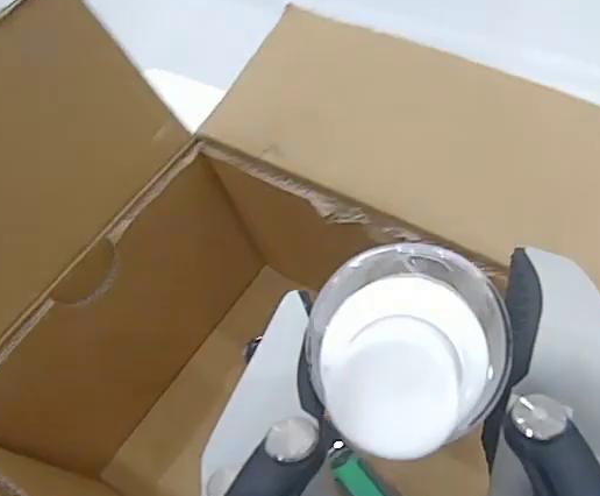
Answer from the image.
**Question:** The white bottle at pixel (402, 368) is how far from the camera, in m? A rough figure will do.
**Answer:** 0.08 metres

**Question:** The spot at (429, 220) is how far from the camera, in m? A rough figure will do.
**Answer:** 0.33 metres

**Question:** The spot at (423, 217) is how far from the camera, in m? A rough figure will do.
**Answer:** 0.33 metres

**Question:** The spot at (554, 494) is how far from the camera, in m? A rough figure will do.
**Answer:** 0.07 metres

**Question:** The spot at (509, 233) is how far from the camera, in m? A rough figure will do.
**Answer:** 0.31 metres

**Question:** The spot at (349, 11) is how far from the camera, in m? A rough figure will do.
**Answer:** 1.76 metres

